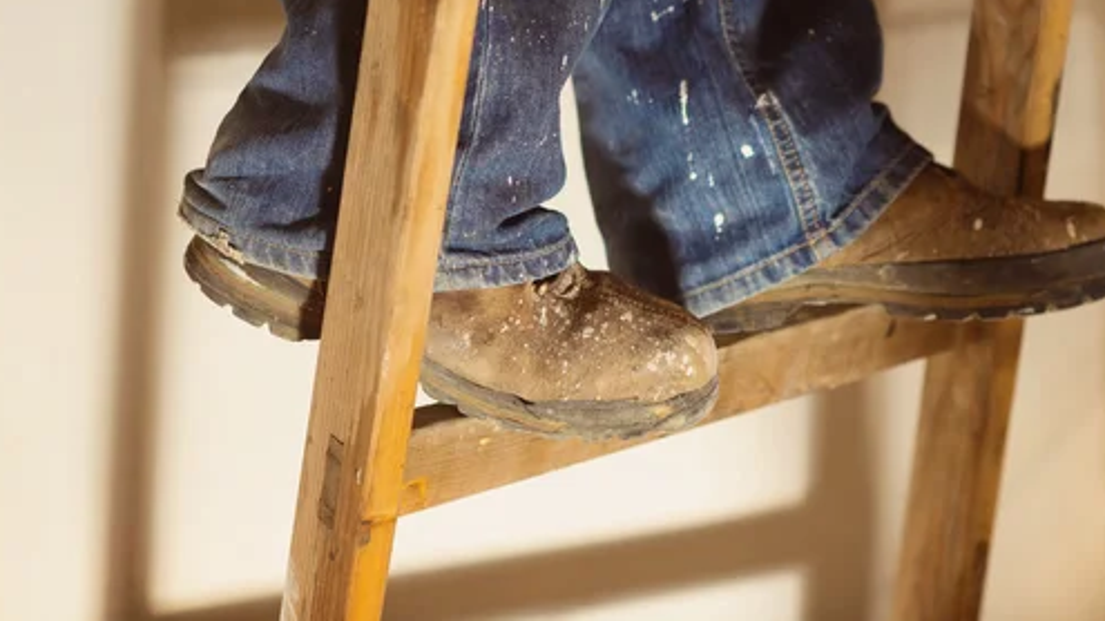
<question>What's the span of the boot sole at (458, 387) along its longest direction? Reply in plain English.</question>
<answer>The length of the boot sole at (458, 387) is about 29 centimeters.</answer>
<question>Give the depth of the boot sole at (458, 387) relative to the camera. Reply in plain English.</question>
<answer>In this image, the depth of the boot sole at (458, 387) is roughly 139 centimeters.</answer>
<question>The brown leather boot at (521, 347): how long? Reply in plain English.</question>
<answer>The estimate for the length of the brown leather boot at (521, 347) is 29 centimeters.</answer>
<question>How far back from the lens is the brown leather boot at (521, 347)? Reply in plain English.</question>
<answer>The camera sees the brown leather boot at (521, 347) at a depth of 136 centimeters.</answer>
